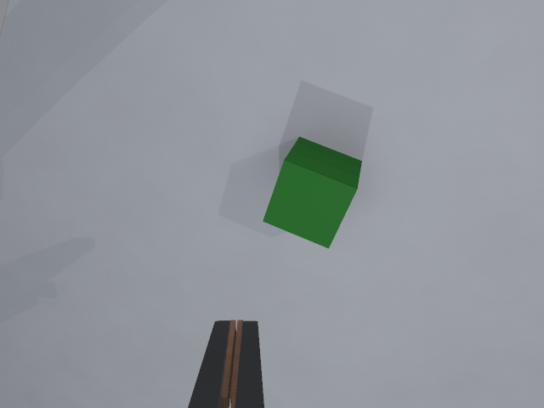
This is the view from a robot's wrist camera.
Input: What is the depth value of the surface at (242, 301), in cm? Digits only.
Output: 38.6
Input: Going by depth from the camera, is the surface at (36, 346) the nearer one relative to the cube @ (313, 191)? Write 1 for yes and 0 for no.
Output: 0
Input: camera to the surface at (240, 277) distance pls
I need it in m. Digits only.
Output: 0.373
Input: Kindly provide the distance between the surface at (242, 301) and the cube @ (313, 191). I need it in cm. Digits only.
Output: 17.7
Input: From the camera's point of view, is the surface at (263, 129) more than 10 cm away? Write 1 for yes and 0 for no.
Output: 1
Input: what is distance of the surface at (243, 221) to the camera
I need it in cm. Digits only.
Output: 34.3
